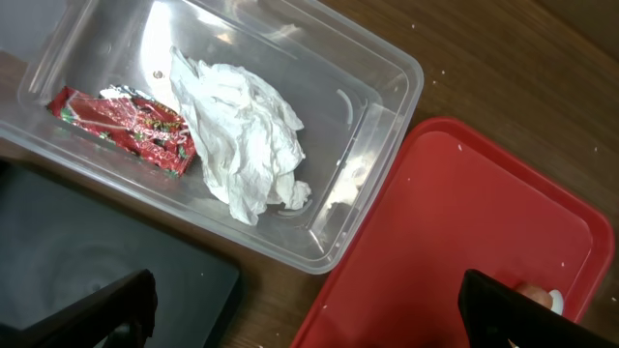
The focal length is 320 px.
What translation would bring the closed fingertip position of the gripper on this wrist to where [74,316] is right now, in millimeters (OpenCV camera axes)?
(-48, -4, -31)

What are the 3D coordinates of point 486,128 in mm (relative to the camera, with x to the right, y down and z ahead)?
(207, -55, 365)

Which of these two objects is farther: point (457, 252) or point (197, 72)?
point (457, 252)

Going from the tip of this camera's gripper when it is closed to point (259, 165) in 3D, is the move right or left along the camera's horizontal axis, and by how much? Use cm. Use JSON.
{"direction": "left", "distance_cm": 4.5}

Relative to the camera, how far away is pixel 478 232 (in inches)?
14.41

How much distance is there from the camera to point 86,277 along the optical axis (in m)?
0.313

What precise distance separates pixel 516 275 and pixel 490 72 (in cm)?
24.3

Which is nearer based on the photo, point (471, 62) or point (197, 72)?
point (197, 72)

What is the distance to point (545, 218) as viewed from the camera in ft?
1.237

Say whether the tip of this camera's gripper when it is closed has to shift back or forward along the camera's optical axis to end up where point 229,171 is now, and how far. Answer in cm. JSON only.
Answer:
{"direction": "forward", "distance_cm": 18.1}

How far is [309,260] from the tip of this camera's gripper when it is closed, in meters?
0.148

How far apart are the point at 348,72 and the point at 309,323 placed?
0.895 feet

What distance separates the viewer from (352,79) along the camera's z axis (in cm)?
33.0

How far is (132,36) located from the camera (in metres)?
0.307

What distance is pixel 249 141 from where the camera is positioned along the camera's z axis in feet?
0.925

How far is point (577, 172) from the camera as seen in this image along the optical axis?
1.257ft

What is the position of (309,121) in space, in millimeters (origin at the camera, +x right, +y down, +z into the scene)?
(0, -57, 332)

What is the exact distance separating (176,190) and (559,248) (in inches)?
17.53

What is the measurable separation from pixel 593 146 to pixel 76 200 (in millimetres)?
591

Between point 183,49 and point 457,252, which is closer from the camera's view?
point 183,49

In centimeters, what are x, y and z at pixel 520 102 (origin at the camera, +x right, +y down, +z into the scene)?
(25.0, -8.6, 36.9)

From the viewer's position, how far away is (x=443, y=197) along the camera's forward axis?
35.8 centimetres

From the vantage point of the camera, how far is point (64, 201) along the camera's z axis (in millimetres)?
307

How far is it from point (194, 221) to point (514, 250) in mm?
364

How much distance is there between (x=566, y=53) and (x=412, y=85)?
273 mm
